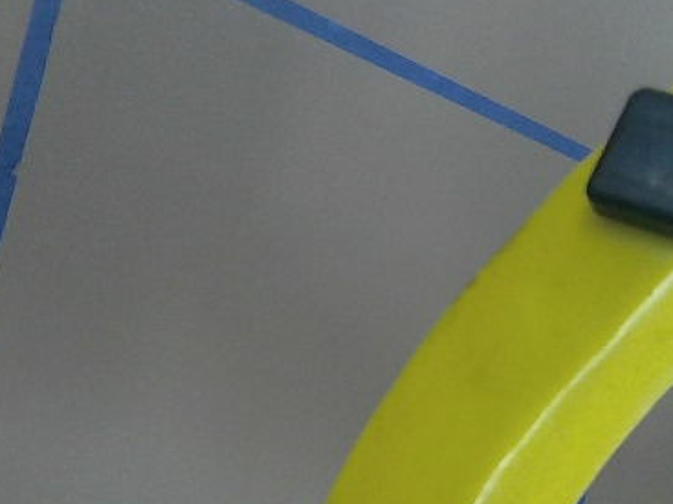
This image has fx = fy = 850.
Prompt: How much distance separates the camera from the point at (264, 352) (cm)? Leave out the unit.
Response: 40.1

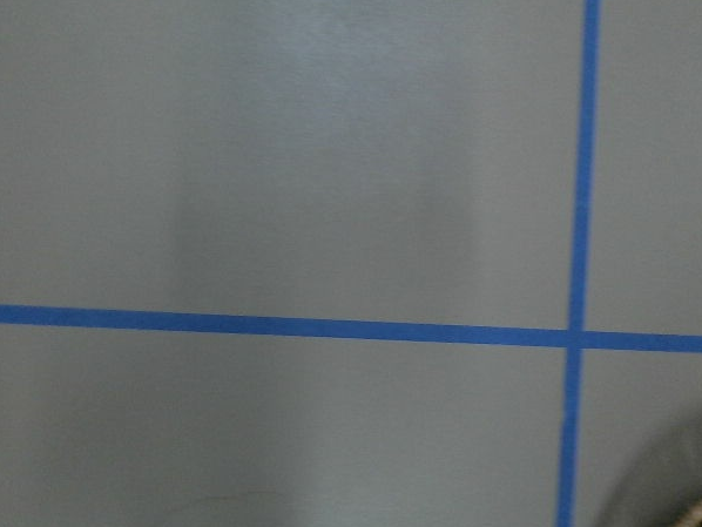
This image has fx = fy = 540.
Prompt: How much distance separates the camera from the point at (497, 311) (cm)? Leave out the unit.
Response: 31.1

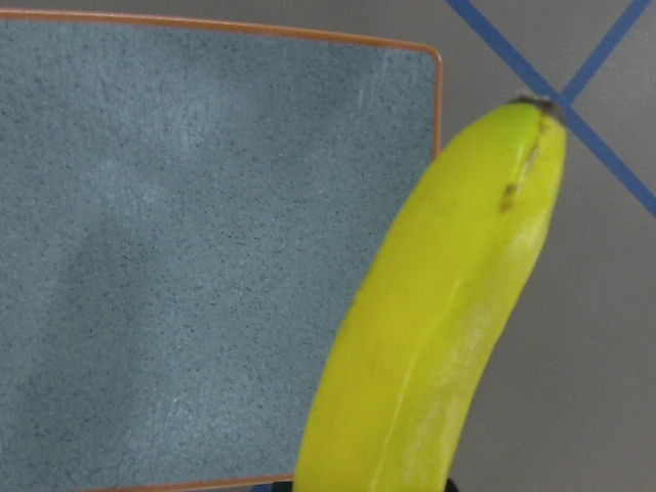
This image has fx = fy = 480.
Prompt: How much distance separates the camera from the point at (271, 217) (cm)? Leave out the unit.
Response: 23.3

